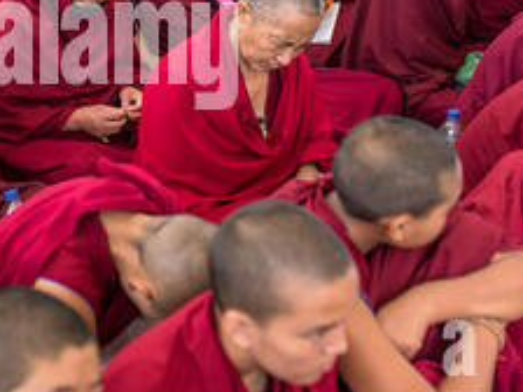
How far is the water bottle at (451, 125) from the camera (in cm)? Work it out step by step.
Edges: (458, 109), (448, 138)
Actual size ≈ 11.0 cm
Size in the image = √((458 − 448)² + (138 − 109)²) = 31 px
Focal length ≈ 1150 px
Depth = focal length × actual size ÷ size in the image = 1150 × 11.0 ÷ 31 = 408.1 cm
